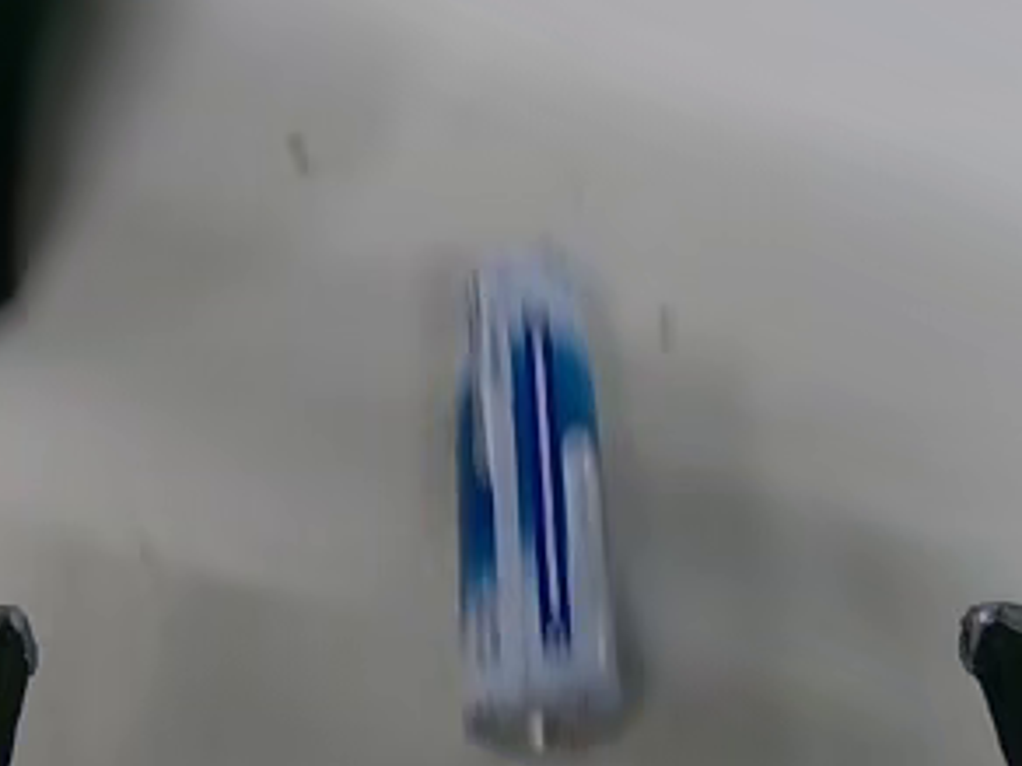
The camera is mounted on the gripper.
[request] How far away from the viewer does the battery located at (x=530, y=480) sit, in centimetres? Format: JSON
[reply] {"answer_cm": 12.9}
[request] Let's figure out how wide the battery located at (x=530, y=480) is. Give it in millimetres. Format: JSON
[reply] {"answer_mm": 13}
